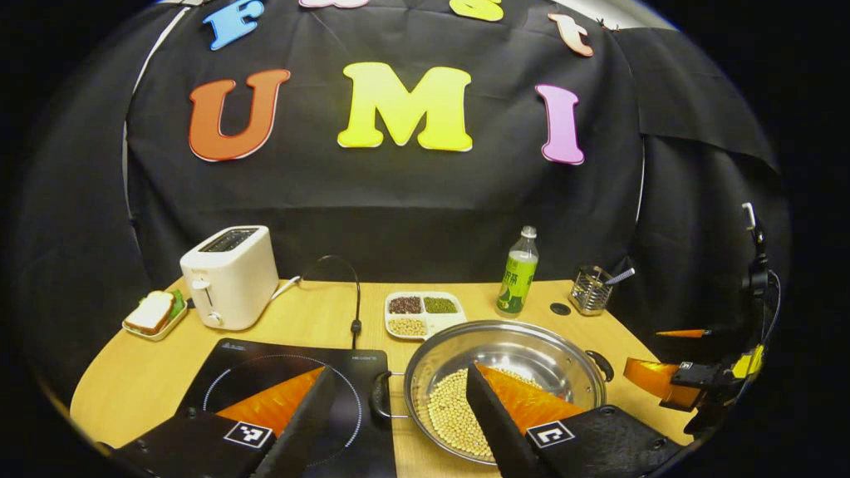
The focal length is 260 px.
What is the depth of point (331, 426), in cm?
22.0
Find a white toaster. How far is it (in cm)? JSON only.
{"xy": [229, 266], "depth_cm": 35.2}
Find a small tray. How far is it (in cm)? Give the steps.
Pixel: (436, 320)
Edge pixels: (385, 315), (464, 315)
Size in pixels = 464 - 385 = 79 px
Real size ≈ 15.7 cm
Depth = focal length · real size / size in pixels = 260 · 15.7 / 79 = 51.7 cm
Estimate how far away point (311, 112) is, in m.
0.562
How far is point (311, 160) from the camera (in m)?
0.611
